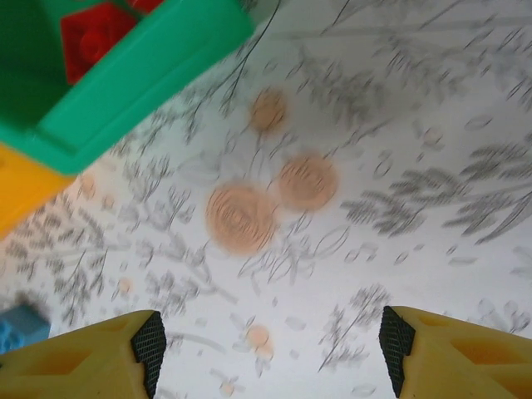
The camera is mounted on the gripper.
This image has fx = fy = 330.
(1) If objects were handed over in order from the top of the image to the bottom, which of the red lego located at <96, 34> or the blue lego located at <21, 325> would be handed over first?
(A) the red lego
(B) the blue lego
Solution: A
(2) Turning the picture 90 degrees anticlockwise into portrait, which half would hold the red lego located at <96, 34>, the bottom or top?
(A) top
(B) bottom
Solution: B
